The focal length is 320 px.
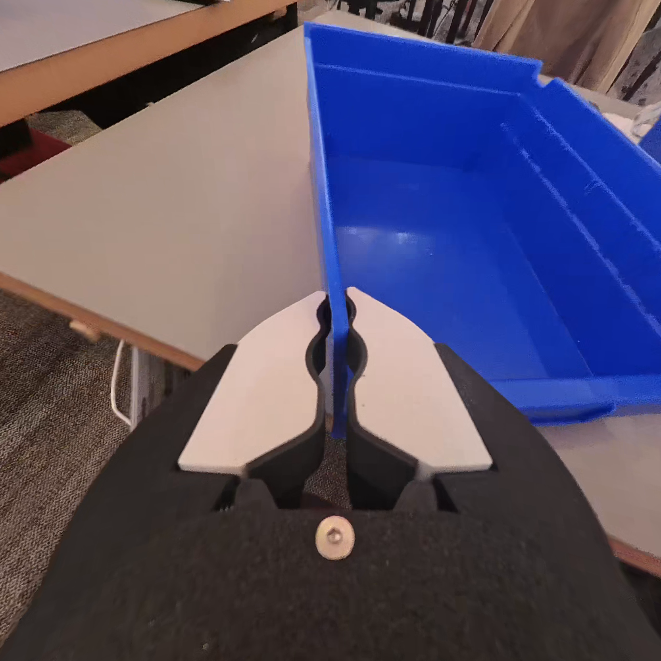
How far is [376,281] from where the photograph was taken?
0.242 metres

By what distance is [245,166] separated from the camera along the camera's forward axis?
0.975 ft

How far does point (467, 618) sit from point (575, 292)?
25.7 centimetres

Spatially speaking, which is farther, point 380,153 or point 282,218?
point 380,153

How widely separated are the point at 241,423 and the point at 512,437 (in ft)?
0.194

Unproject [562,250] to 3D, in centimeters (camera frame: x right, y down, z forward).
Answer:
(18.1, -6.3, 23.8)

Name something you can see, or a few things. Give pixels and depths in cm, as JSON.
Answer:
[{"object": "tabletop", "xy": [165, 198], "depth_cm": 26.1}]

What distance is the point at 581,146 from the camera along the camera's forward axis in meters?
0.226

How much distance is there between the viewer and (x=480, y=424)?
7.1cm

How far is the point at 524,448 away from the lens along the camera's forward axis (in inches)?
2.61

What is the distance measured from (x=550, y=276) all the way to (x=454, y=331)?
3.99 inches

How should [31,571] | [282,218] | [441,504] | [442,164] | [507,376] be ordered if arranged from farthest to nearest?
[31,571], [442,164], [282,218], [507,376], [441,504]

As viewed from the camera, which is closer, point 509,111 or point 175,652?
point 175,652

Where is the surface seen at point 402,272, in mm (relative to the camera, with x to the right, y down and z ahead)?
(58, -48, 249)

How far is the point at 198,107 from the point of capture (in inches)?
13.47

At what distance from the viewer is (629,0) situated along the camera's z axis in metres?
1.101

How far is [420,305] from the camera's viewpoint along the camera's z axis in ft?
0.767
